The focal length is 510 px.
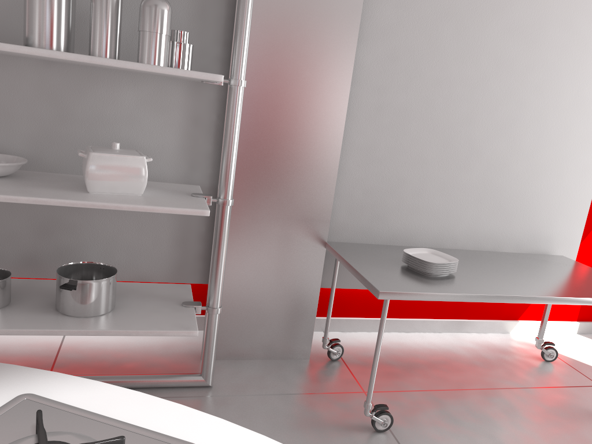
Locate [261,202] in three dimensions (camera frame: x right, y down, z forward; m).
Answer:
(-0.17, -0.10, 2.56)

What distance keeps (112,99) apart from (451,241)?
1.98 metres

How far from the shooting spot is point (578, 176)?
310 centimetres

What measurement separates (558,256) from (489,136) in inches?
34.7

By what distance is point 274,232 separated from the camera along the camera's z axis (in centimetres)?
262

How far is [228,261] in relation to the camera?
260 centimetres

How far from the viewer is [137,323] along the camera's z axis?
6.88 feet

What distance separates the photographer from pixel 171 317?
86.5 inches

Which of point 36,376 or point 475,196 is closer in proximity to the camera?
point 36,376

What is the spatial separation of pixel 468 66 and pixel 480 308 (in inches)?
65.6

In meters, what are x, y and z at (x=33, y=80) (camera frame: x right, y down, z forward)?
(-1.15, -0.62, 2.24)

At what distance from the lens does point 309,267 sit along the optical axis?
272 centimetres

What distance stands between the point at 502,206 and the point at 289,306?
4.55 ft

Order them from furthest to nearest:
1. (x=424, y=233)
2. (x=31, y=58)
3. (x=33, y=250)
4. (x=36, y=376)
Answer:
(x=424, y=233) → (x=33, y=250) → (x=31, y=58) → (x=36, y=376)

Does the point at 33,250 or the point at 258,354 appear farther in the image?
the point at 258,354

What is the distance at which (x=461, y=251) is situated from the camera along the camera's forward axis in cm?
290

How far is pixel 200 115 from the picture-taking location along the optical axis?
8.05 ft

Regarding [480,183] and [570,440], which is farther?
[480,183]

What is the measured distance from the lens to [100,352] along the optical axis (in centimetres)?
263

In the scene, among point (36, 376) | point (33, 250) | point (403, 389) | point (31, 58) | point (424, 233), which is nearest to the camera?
point (36, 376)

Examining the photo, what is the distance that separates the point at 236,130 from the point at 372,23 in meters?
0.95

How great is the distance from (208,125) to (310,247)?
0.81 meters

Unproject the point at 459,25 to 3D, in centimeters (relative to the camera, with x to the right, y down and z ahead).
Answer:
(85, -102, 267)
